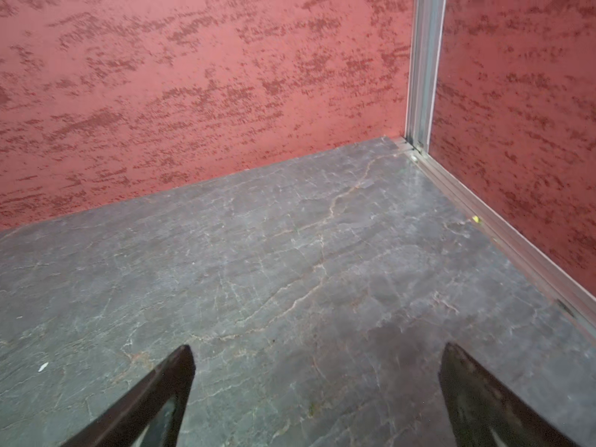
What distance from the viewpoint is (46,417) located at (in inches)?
8.51

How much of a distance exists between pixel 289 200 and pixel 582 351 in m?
0.31

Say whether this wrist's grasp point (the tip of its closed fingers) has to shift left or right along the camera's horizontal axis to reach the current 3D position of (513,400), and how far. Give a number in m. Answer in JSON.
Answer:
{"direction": "right", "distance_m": 0.052}

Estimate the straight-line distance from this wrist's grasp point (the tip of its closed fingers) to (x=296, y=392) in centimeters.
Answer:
11.4

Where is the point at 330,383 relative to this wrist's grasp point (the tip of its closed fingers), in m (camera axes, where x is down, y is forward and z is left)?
(0.062, 0.091, -0.020)

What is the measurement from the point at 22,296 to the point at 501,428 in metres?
0.48

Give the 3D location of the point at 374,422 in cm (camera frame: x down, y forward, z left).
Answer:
(12.2, 16.4, -5.0)

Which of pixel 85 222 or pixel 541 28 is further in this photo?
pixel 85 222

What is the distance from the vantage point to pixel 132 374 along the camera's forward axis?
0.23 m

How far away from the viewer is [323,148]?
483 mm

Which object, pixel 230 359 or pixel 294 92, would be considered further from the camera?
pixel 294 92

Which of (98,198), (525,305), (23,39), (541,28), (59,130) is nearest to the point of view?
(525,305)

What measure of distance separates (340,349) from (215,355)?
106mm

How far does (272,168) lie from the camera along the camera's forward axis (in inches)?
17.54

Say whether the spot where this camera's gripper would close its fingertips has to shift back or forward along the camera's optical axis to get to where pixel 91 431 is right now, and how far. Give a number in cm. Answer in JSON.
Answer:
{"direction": "back", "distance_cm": 3.2}

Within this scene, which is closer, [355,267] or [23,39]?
[355,267]

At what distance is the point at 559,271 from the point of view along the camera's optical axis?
0.833ft

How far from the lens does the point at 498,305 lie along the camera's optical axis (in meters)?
0.20

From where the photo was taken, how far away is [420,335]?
0.641 ft

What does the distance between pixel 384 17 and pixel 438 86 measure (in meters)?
0.13

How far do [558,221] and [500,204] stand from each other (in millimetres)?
74

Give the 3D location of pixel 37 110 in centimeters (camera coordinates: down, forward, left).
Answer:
(-15.7, 39.2, 38.4)

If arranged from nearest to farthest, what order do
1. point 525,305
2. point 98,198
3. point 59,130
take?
point 525,305
point 59,130
point 98,198

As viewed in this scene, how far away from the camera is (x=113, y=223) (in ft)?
1.37

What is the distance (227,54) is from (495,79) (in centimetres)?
36.2

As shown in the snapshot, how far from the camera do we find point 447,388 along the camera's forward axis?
0.09 meters

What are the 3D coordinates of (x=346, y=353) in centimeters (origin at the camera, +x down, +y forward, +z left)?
(9.6, 19.9, -3.9)
